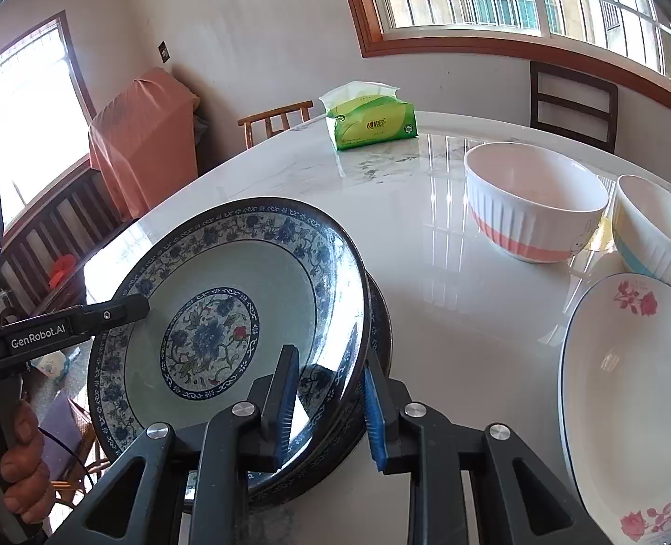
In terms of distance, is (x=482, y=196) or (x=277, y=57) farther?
(x=277, y=57)

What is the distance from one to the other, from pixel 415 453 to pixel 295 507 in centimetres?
8.0

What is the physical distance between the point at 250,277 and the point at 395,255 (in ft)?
0.35

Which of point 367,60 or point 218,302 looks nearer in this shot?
point 218,302

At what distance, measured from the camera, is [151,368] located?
15.1cm

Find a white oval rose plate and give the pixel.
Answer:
(630, 408)

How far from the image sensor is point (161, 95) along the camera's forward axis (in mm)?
1523

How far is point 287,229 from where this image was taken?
0.18 metres

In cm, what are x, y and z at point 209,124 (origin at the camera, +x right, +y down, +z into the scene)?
(-98.9, -119.1, 190.9)

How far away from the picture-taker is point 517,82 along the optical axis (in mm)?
685

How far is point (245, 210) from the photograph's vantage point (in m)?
0.20

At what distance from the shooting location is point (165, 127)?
156.3 cm

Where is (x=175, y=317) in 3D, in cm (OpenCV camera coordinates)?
(-11.0, 3.0, 17.2)

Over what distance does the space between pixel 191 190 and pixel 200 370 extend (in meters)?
0.42

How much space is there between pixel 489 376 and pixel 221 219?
0.675ft

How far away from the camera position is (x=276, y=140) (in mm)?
569

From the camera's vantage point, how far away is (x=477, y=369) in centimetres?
13.3

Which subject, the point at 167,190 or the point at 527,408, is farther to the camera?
the point at 167,190
